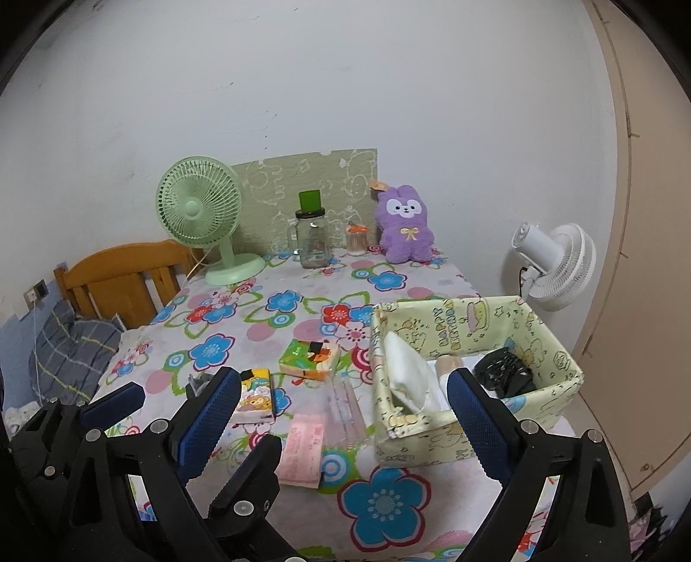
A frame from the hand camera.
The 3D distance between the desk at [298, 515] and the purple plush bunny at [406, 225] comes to 61.9 centimetres.
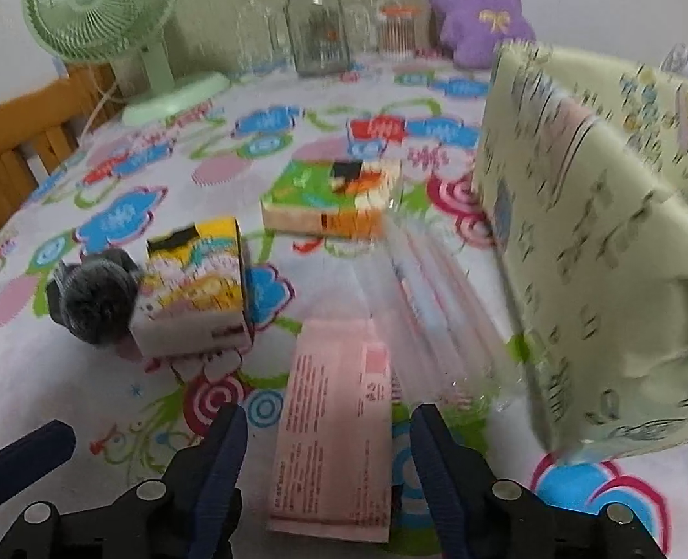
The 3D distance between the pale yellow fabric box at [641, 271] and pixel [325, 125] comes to 32.4 centimetres.
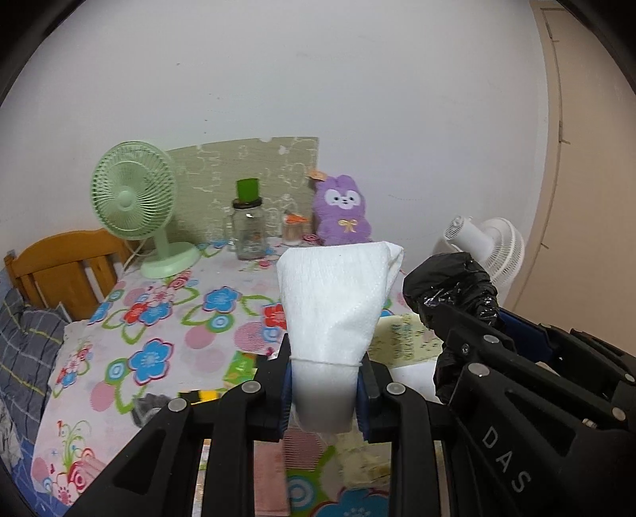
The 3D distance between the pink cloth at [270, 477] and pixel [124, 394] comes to 24.2 centimetres.
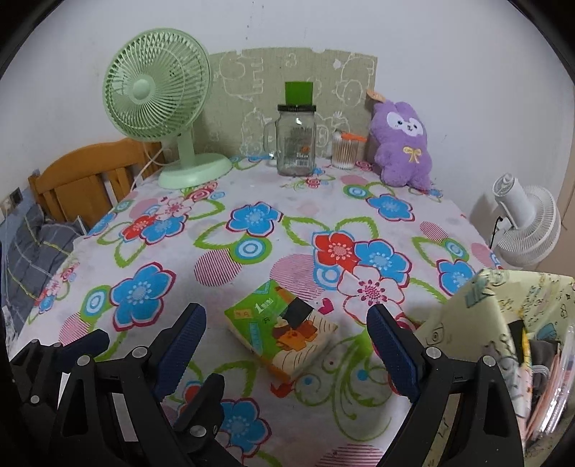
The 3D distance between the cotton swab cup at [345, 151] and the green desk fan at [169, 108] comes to 35.9 centimetres.
